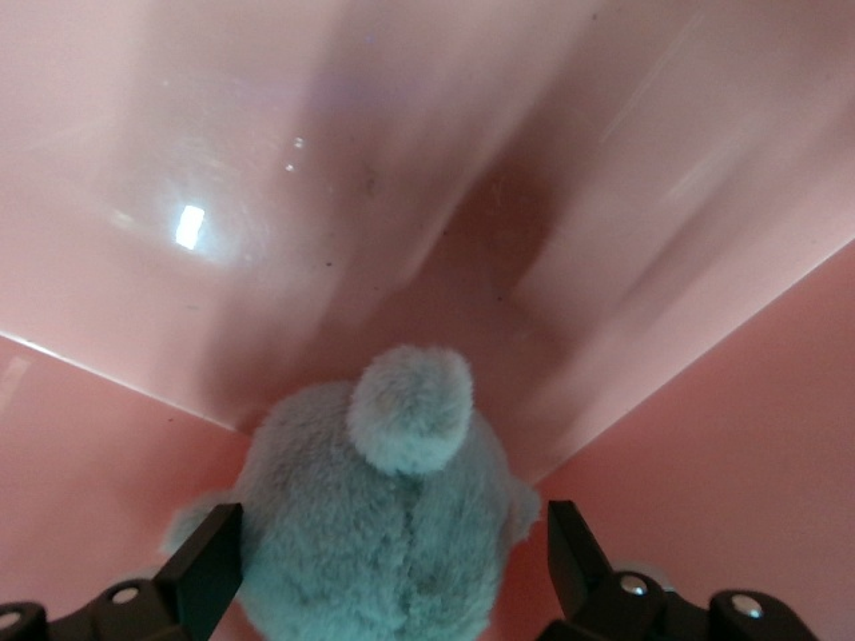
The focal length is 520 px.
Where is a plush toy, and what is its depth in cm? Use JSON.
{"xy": [388, 510], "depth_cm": 13.7}
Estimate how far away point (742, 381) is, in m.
0.176
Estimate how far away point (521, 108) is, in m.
0.134
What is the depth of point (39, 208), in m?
0.145
